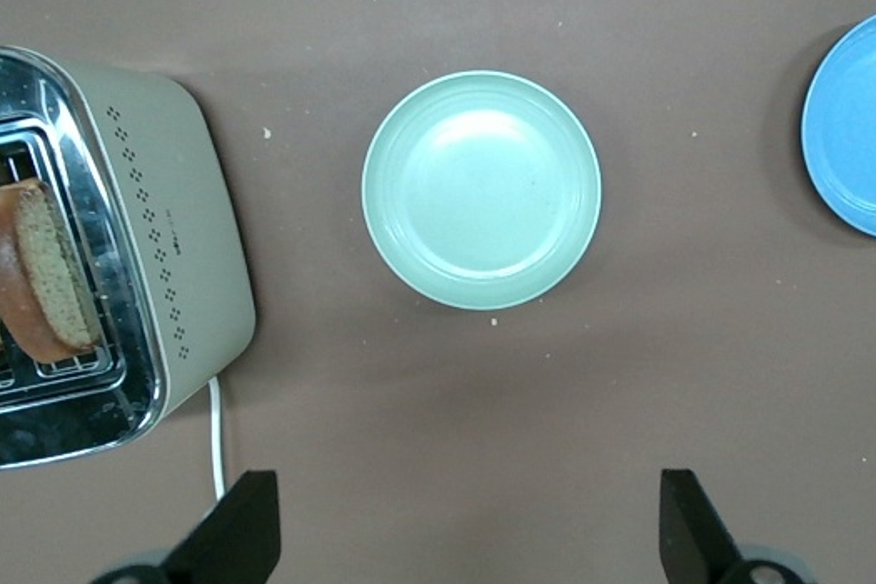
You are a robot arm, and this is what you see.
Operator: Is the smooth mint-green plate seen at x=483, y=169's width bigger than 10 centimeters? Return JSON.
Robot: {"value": true}
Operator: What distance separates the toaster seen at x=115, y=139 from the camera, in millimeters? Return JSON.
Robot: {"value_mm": 394}
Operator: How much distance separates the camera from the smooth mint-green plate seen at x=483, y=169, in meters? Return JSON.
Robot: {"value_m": 0.553}
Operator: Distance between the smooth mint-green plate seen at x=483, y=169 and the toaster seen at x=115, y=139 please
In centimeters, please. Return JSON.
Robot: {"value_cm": 27.0}
